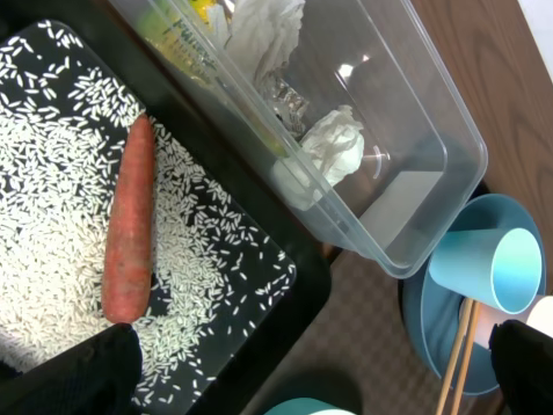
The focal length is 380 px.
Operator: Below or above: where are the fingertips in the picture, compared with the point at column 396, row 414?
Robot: In the picture, the fingertips are above the point at column 396, row 414.
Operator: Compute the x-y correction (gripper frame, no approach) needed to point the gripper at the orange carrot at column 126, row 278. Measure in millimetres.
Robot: It's 112 mm left and 65 mm down.
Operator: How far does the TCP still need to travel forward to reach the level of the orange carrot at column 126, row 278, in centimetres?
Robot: 11.3 cm along the approach axis.
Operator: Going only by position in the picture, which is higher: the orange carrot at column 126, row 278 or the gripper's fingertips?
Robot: In the picture, the orange carrot at column 126, row 278 appears higher than the gripper's fingertips.
